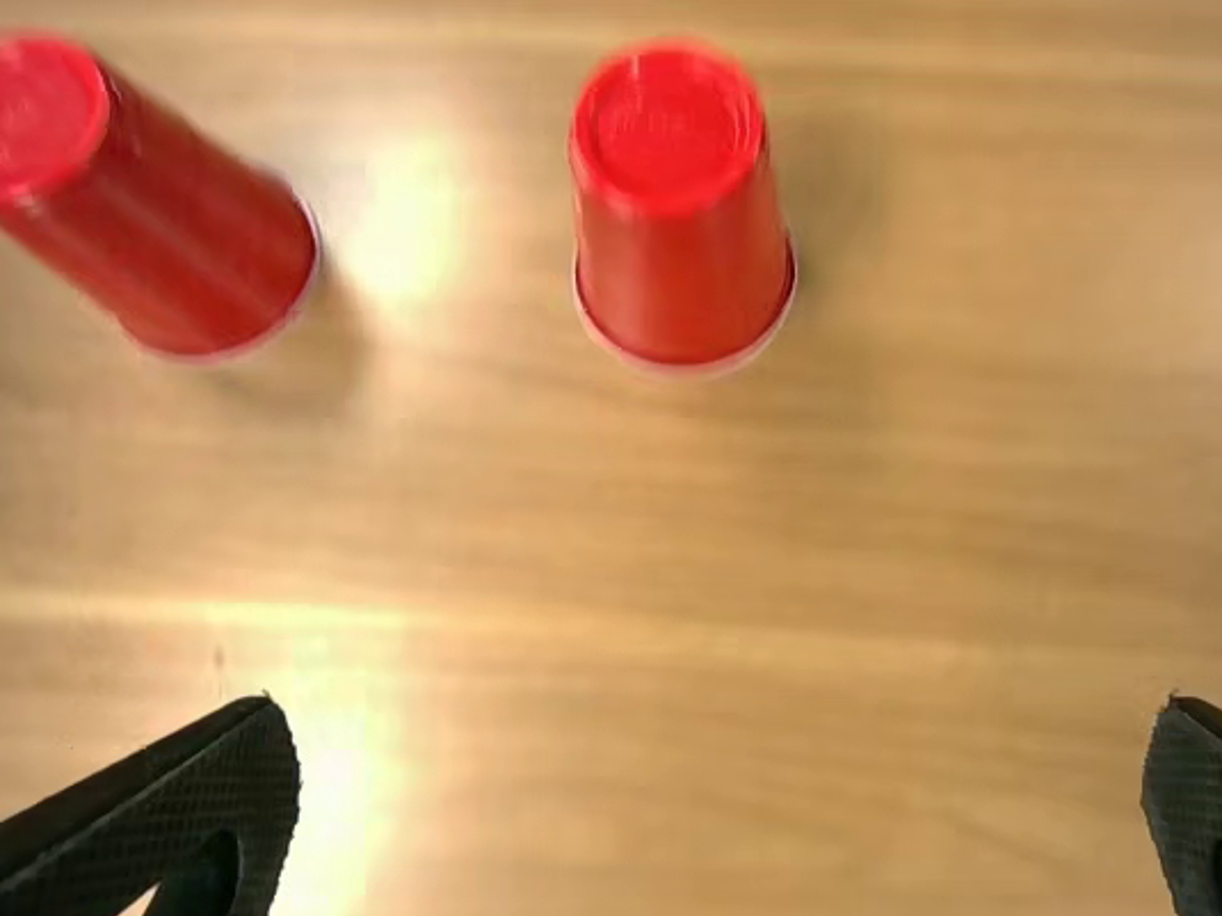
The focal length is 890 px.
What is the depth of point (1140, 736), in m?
0.342
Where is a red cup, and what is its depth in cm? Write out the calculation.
Pixel: (190, 243)
Endpoints: (76, 282), (184, 121)
Apparent span = √((184 - 76)² + (282 - 121)²) = 194 px
Real span ≈ 7.2 cm
Distance = focal length × real span / apparent span = 890 × 7.2 / 194 = 33.0 cm
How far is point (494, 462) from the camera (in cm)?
36.9
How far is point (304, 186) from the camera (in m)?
0.399
